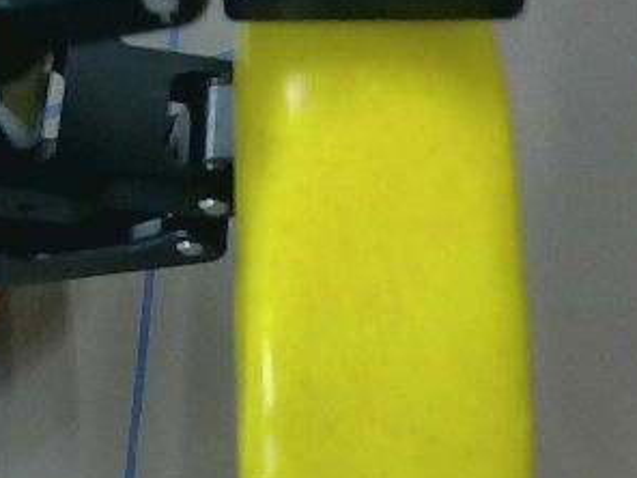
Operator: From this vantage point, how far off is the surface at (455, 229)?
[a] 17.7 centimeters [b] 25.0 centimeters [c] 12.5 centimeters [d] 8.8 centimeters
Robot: [c] 12.5 centimeters
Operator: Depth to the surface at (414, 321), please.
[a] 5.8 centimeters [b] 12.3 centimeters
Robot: [b] 12.3 centimeters
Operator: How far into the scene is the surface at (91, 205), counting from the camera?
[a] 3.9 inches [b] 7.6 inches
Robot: [b] 7.6 inches
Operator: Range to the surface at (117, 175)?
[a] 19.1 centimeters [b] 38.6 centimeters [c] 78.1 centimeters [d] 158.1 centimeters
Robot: [a] 19.1 centimeters
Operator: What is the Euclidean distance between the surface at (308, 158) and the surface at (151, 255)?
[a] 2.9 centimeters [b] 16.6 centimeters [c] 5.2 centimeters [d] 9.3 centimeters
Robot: [d] 9.3 centimeters
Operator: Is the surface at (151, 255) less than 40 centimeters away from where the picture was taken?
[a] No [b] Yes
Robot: [b] Yes
